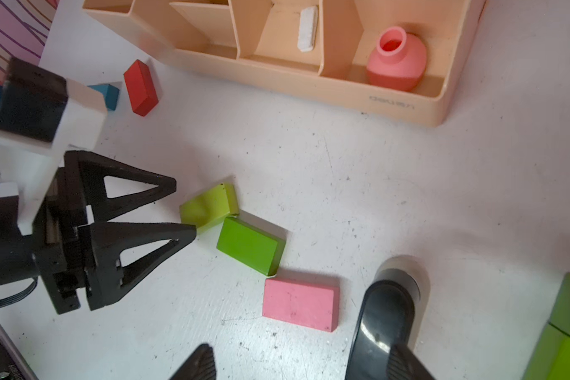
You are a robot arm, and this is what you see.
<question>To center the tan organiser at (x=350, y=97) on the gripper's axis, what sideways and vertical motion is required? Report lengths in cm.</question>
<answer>3.1 centimetres to the right, 5.7 centimetres up.</answer>
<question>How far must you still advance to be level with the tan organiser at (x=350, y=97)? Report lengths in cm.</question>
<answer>15.4 centimetres.</answer>
